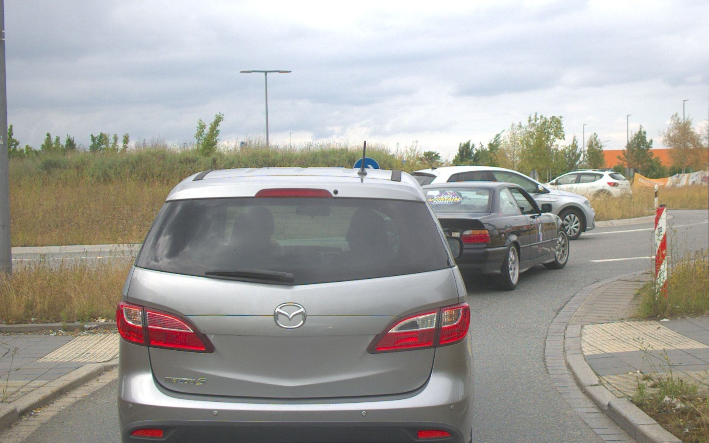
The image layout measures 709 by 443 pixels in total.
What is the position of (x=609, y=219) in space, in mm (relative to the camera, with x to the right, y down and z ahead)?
(5956, 57, 29275)

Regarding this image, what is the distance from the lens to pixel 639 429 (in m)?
7.46

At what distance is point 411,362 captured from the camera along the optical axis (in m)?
5.66

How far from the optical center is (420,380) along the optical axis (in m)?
5.66

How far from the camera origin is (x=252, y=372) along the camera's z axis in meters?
5.68

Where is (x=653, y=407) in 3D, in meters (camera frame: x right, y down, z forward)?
(1.89, 1.19, 7.95)

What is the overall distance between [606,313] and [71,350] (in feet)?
19.1

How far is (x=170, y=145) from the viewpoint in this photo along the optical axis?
126 ft

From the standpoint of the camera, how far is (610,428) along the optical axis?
798cm

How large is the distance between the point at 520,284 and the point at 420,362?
1025 cm

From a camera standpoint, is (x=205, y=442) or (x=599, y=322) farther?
(x=599, y=322)

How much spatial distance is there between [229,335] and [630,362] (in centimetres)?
539

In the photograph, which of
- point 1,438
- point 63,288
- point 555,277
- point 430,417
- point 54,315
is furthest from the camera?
point 555,277

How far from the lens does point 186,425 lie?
5.58 meters

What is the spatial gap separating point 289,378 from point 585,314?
8579 millimetres

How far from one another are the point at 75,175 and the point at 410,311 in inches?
1110

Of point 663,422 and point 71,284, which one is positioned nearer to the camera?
point 663,422

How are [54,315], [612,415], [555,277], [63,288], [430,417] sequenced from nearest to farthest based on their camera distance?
1. [430,417]
2. [612,415]
3. [54,315]
4. [63,288]
5. [555,277]

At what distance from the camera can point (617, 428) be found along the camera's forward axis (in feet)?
25.8

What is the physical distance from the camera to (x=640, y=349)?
11.1m

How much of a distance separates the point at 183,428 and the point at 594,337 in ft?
23.2

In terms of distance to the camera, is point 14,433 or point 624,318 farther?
point 624,318

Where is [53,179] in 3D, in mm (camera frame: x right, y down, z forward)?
(-7717, -961, 32688)
